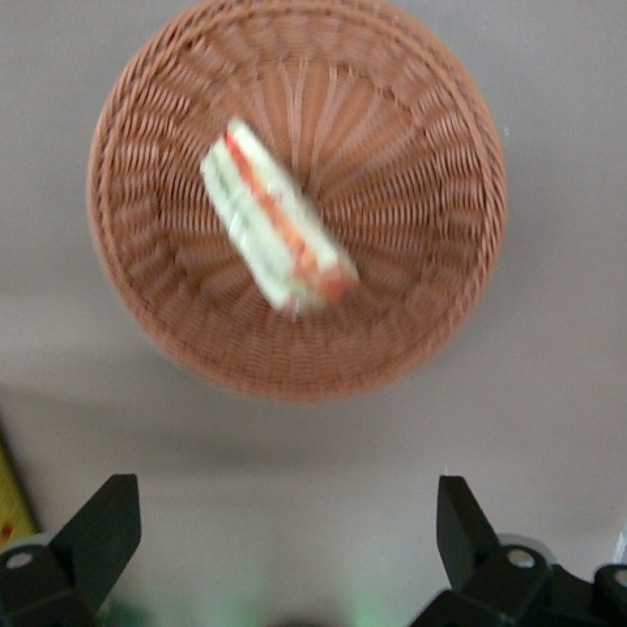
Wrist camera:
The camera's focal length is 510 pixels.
Q: Describe the sandwich's position with the gripper's fingertips as the reference point: three values x, y, z in metres, camera axes x right, y down, z forward.
A: [-0.020, -0.113, 0.145]
